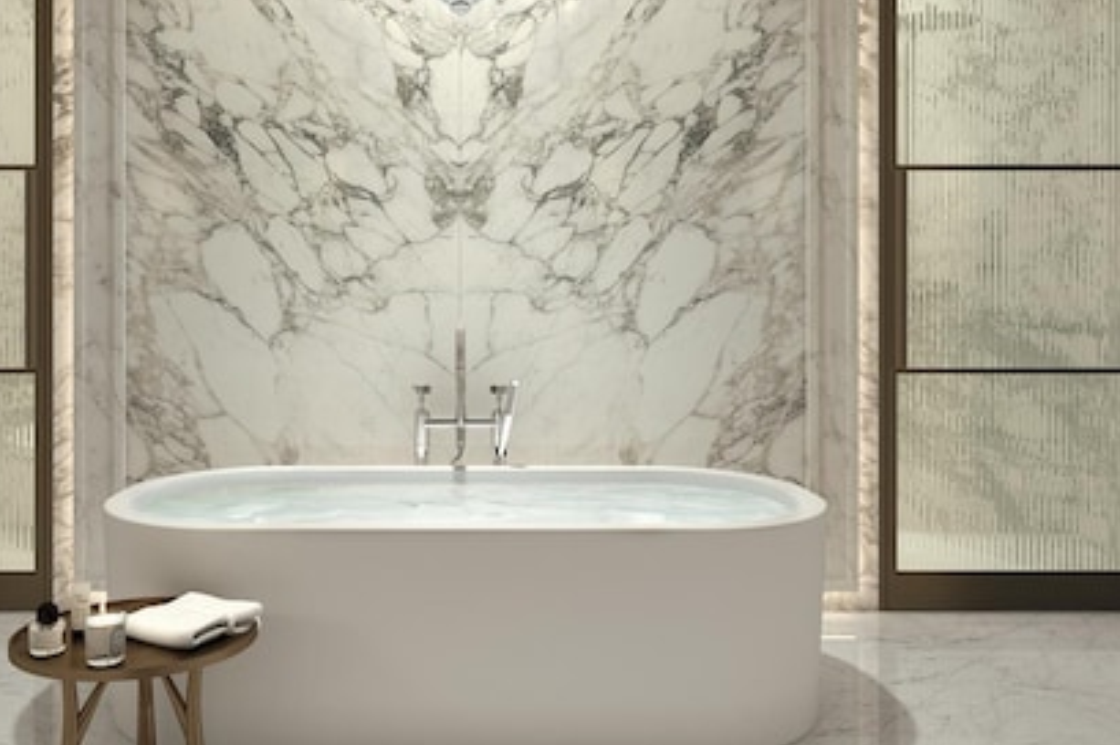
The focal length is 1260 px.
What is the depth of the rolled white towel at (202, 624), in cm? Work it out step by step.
Edges: (133, 641), (255, 600)
Real span: about 27.1 cm
Apparent span = sqrt((255 - 133)^2 + (641 - 600)^2) = 129 px
Distance from the camera = focal length * real span / apparent span = 1260 * 27.1 / 129 = 264.7 cm
